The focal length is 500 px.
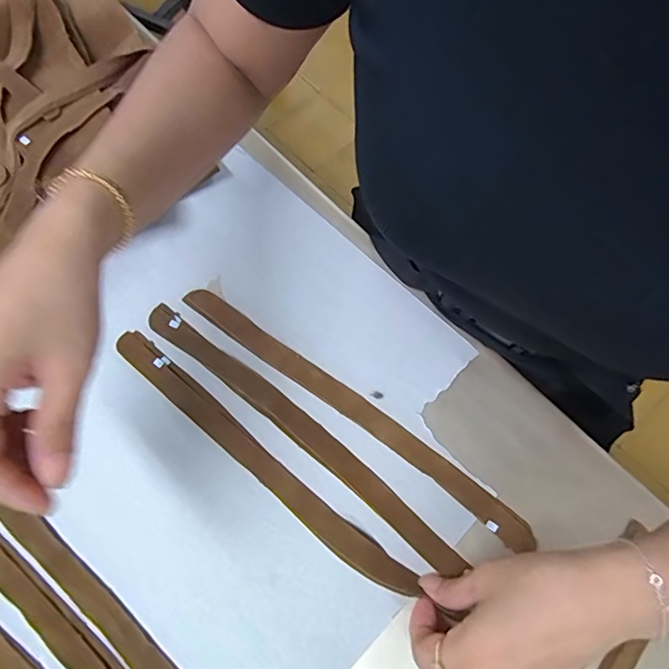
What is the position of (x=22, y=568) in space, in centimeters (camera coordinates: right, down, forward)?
(-21.5, 16.2, 34.8)

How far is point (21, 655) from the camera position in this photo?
1.085ft

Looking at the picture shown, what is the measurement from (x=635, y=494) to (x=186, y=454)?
1.082 feet

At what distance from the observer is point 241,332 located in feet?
1.344

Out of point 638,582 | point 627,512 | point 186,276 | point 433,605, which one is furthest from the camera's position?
point 186,276

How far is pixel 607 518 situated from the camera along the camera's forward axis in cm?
36.4

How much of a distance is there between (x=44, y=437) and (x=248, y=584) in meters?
0.185

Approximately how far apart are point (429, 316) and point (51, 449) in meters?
0.287

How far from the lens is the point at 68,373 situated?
23.8cm

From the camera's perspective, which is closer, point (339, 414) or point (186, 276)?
point (339, 414)

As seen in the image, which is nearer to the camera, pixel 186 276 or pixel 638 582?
pixel 638 582

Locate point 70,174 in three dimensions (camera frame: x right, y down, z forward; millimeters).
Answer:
(-138, -83, 264)

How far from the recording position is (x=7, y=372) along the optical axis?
8.70 inches

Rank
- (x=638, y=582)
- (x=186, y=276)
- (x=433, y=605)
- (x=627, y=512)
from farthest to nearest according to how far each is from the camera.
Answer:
(x=186, y=276)
(x=627, y=512)
(x=433, y=605)
(x=638, y=582)

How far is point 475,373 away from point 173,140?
0.894ft

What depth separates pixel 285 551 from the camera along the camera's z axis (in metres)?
0.357

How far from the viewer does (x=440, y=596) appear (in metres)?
0.324

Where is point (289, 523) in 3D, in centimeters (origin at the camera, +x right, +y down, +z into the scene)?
(-3.2, 13.6, 36.2)

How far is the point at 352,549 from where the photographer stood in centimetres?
35.6

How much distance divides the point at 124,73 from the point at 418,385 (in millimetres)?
378

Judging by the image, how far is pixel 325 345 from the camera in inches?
16.16

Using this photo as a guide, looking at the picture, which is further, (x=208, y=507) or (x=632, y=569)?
(x=208, y=507)

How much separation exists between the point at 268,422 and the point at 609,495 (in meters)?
0.255
